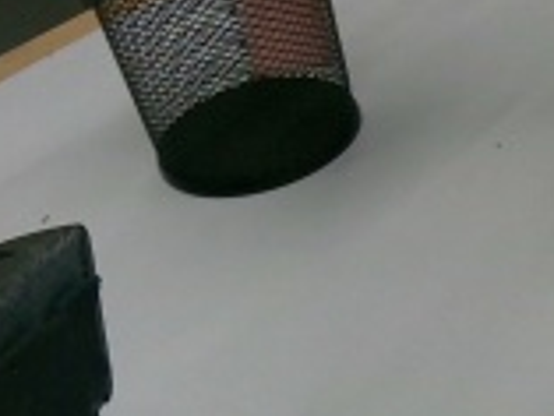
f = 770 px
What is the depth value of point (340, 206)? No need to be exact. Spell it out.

twenty-seven centimetres

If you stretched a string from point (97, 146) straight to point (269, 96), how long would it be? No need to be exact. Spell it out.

eleven centimetres

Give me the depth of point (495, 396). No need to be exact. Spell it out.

eighteen centimetres

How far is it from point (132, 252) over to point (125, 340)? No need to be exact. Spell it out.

five centimetres

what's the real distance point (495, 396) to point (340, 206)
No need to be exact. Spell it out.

ten centimetres

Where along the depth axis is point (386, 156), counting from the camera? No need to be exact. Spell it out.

twenty-eight centimetres

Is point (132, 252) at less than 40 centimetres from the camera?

yes

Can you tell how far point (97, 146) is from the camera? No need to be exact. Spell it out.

thirty-five centimetres

